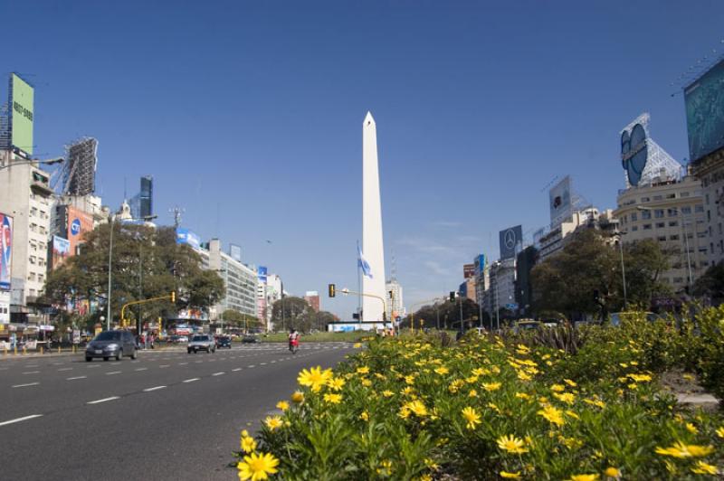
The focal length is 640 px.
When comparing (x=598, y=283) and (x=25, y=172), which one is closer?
(x=598, y=283)

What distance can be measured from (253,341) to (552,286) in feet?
121

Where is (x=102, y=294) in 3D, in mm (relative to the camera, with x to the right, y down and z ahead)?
(-24080, 5001, 59281)

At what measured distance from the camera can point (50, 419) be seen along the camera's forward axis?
30.5 ft

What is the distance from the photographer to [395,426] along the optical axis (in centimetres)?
323

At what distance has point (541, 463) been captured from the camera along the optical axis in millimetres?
2596

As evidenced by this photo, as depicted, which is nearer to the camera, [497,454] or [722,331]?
[497,454]

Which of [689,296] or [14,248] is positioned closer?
[689,296]

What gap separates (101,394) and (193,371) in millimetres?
8145

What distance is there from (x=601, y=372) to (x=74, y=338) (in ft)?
249

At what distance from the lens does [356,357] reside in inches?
326

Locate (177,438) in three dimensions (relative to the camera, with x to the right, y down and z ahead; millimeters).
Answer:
(-2262, 2429, 7840)

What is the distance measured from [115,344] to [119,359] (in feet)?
4.81

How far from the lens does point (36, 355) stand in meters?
42.4

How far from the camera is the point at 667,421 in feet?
9.25

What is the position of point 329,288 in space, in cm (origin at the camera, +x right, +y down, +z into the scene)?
(-254, 383, 5044)

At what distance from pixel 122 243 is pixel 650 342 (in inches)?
2271

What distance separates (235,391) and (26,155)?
74462 mm

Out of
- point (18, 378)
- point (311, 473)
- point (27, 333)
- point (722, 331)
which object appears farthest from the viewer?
point (27, 333)

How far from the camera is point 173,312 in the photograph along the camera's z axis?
205 ft

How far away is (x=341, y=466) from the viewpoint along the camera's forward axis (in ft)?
8.65

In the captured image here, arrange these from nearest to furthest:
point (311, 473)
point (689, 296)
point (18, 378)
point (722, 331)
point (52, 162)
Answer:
point (311, 473) → point (722, 331) → point (18, 378) → point (52, 162) → point (689, 296)

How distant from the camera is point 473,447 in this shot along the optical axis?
3.24m
